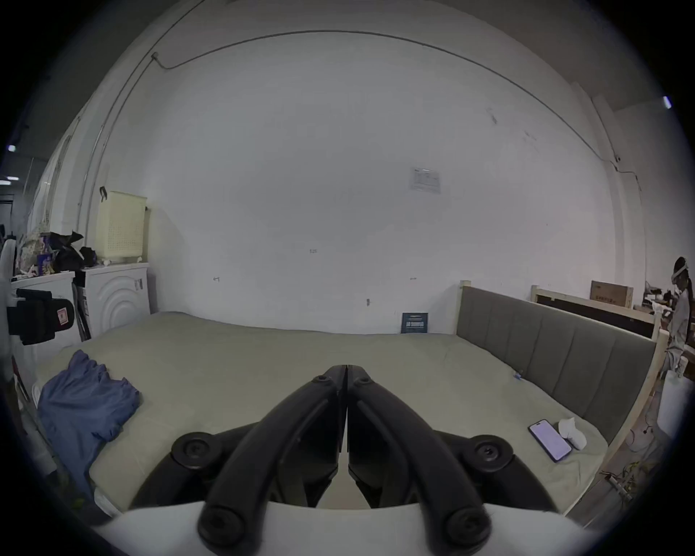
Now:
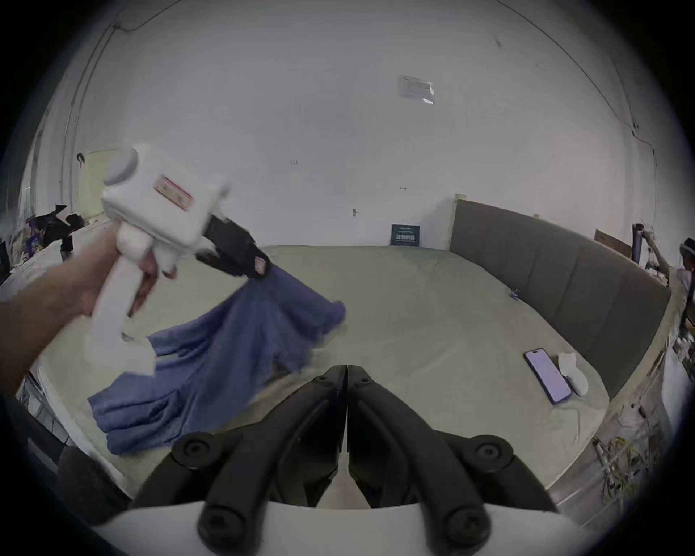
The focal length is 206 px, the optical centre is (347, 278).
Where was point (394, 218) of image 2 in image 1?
[405, 307]
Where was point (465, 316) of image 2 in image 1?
[476, 401]
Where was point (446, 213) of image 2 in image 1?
[452, 299]
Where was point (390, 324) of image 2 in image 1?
hidden
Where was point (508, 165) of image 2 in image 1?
[506, 244]
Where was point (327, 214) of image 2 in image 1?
[342, 303]
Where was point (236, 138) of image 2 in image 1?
[259, 219]
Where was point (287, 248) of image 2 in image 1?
[303, 333]
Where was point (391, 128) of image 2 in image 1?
[403, 221]
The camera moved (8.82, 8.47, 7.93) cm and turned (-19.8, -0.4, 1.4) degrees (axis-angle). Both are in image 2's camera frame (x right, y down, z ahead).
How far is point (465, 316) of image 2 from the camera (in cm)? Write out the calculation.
Same point in image 1: (476, 401)
Lens distortion: too large to triangulate
Depth ≈ 50.3 cm
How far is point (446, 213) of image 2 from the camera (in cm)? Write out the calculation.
Same point in image 1: (452, 299)
Lens distortion: too large to triangulate
Depth ≈ 112.1 cm
